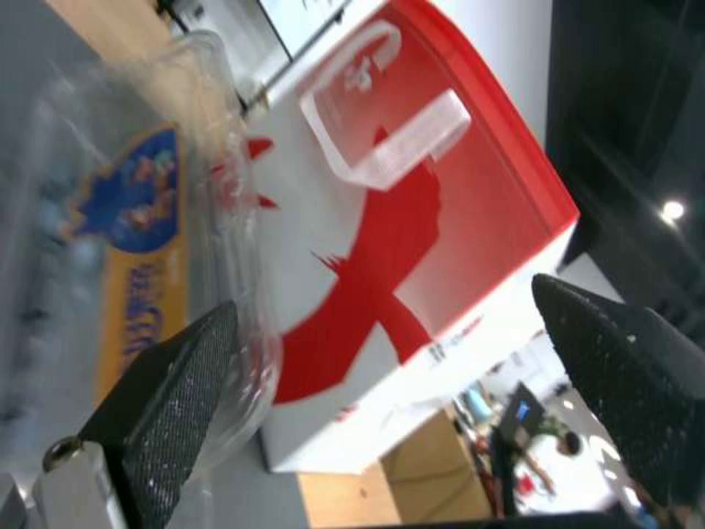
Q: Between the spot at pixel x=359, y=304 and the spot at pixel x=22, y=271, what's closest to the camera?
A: spot at pixel x=22, y=271
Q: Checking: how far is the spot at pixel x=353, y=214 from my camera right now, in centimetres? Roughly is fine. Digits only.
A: 31
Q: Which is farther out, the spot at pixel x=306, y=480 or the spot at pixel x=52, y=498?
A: spot at pixel x=306, y=480
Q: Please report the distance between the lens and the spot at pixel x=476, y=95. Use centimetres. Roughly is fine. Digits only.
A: 28
